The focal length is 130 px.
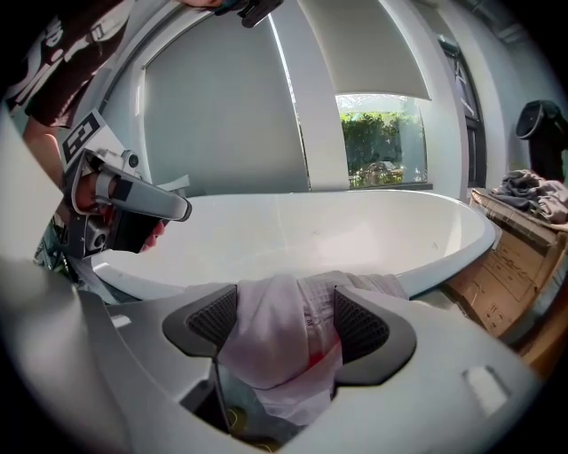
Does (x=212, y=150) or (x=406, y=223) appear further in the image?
(x=212, y=150)

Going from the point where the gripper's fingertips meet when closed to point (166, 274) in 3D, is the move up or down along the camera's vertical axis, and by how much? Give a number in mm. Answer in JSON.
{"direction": "down", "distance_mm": 274}

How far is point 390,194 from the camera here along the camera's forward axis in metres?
0.534

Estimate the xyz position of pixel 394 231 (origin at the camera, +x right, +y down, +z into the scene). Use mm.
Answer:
(502, 36, 530)

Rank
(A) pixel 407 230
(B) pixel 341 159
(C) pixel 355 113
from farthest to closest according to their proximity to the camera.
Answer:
(C) pixel 355 113 → (B) pixel 341 159 → (A) pixel 407 230

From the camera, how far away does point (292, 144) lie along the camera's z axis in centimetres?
75.8

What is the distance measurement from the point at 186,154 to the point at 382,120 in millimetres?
1542

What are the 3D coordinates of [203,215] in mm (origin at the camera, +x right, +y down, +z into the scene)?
(-448, -45, 660)

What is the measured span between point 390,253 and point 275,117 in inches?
39.09

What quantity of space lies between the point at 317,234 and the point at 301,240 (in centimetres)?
9.2

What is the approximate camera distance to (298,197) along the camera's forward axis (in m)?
0.649

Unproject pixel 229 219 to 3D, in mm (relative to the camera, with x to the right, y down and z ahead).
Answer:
(-312, -26, 701)

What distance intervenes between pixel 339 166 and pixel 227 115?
0.812 meters

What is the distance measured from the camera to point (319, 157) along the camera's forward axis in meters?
0.616

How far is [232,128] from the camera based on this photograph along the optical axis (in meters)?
0.761

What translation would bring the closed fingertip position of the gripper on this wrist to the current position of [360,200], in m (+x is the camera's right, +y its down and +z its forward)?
(0.358, -0.164, 0.482)

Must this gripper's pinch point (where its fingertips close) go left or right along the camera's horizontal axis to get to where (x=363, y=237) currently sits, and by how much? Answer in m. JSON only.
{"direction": "right", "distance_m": 0.387}

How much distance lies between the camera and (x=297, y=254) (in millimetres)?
735

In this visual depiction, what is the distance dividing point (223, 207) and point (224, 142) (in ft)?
1.652

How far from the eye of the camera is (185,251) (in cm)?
67.7

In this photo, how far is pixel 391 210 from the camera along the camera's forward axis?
53.5 centimetres

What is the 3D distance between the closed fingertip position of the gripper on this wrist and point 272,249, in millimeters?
650

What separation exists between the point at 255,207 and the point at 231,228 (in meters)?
0.179

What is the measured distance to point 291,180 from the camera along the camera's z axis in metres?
0.842

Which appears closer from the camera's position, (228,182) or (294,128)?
(294,128)

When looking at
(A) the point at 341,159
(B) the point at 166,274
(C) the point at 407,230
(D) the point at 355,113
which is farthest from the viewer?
(D) the point at 355,113

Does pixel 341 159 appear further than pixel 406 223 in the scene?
Yes
